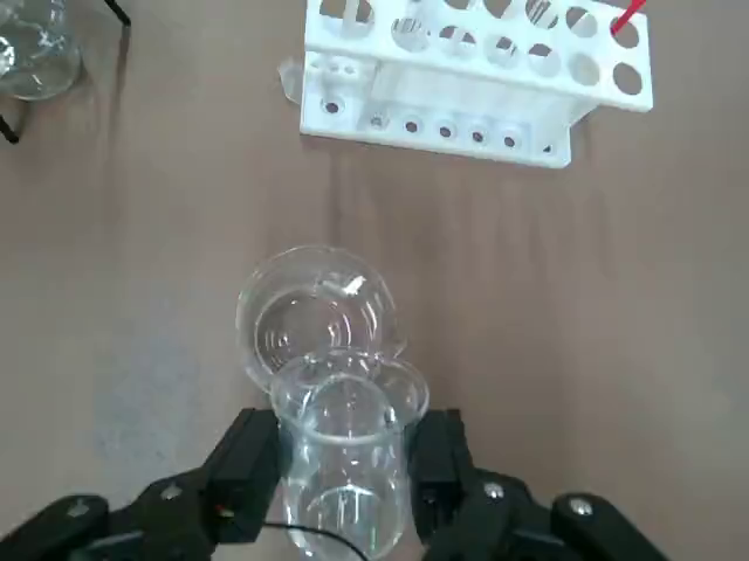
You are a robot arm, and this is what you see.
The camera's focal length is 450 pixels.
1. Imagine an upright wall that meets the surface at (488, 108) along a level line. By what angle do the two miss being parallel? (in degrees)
2 degrees.
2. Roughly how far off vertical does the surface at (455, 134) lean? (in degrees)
87 degrees.
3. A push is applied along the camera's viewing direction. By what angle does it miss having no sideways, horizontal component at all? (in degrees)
16 degrees.
